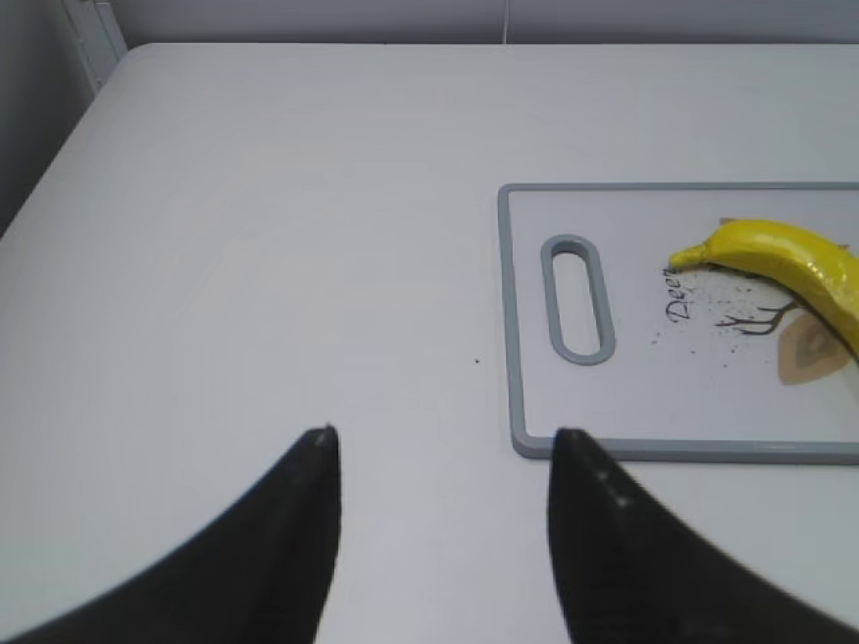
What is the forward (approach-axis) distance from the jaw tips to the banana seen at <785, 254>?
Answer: 11.9 inches
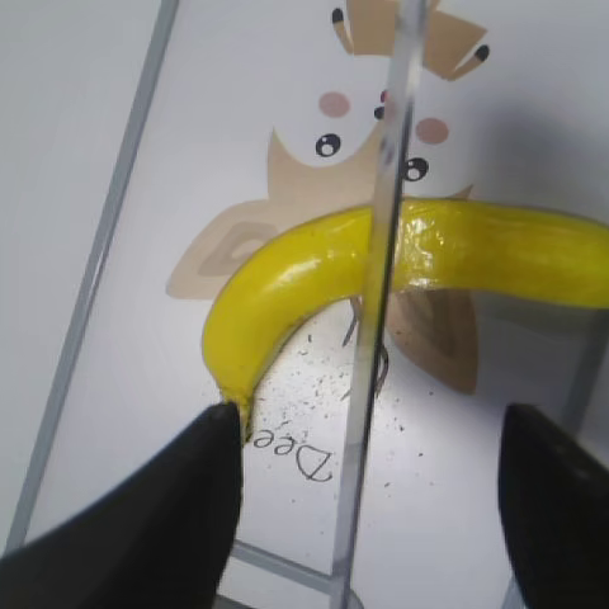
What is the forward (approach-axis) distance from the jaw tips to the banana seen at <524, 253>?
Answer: 4.4 inches
